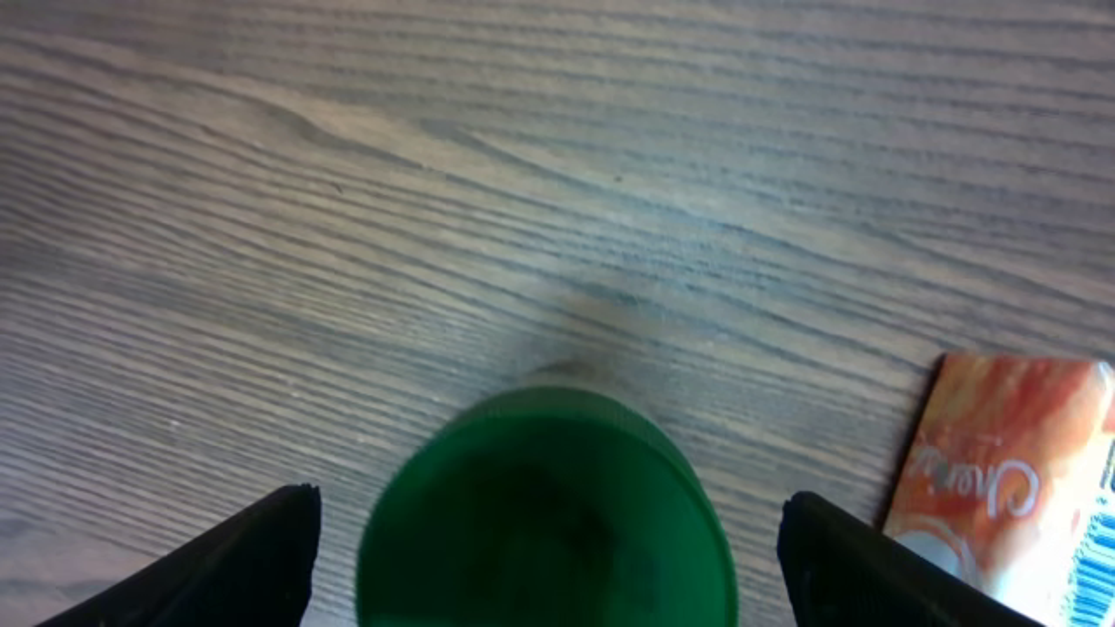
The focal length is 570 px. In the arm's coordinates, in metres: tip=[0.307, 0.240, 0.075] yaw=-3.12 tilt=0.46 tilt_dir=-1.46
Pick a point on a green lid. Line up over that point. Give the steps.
Green lid: at (544, 525)
Spot straight below the gripper: (551, 518)
Offset right in the picture: about -0.001 m
Offset up in the picture: about 0.001 m
Picture right, in the arm's axes = (cos(yaw), sin(yaw)) = (cos(-3.12), sin(-3.12)) = (-1.000, -0.022)
Picture up, in the arm's axes = (-sin(yaw), cos(yaw)) = (0.022, -1.000)
Move = offset right * picture right + offset up * picture up = -0.001 * (-1.000, -0.022) + 0.001 * (0.022, -1.000) = (0.001, -0.001) m
Target = tip + move = (0.307, 0.240) + (0.001, -0.001) = (0.308, 0.239) m
Distance to move = sqrt(0.001^2 + (-0.001)^2) = 0.001 m
Already lined up (within 0.02 m)? 0.001 < 0.02, so yes
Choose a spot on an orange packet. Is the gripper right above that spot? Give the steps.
Orange packet: at (1004, 497)
Spot straight below the gripper: (551, 518)
Offset right in the picture: about 0.102 m
Offset up in the picture: about -0.006 m (measured parallel to the ground, though from here the point appears above the landing spot)
Picture right, in the arm's axes = (cos(yaw), sin(yaw)) = (cos(-3.12), sin(-3.12)) = (-1.000, -0.022)
Picture up, in the arm's axes = (-sin(yaw), cos(yaw)) = (0.022, -1.000)
Move = offset right * picture right + offset up * picture up = 0.102 * (-1.000, -0.022) + (-0.006) * (0.022, -1.000) = (-0.102, 0.004) m
Target = tip + move = (0.307, 0.240) + (-0.102, 0.004) = (0.205, 0.244) m
Distance to move = sqrt((-0.102)^2 + 0.004^2) = 0.102 m
Lined up (within 0.02 m)? 0.102 >= 0.02, so no
